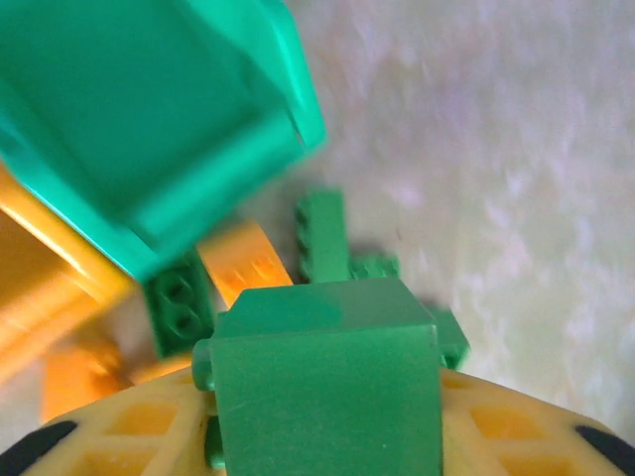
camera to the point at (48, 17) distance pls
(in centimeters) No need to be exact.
about 22 cm
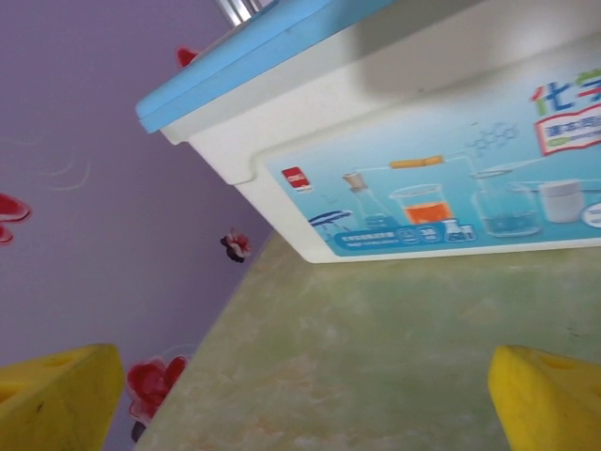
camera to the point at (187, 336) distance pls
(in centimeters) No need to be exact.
about 40 cm
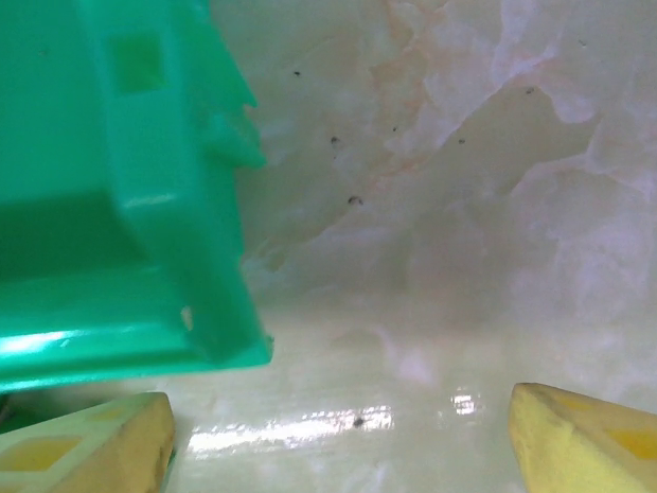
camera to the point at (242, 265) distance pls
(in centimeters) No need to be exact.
about 13 cm
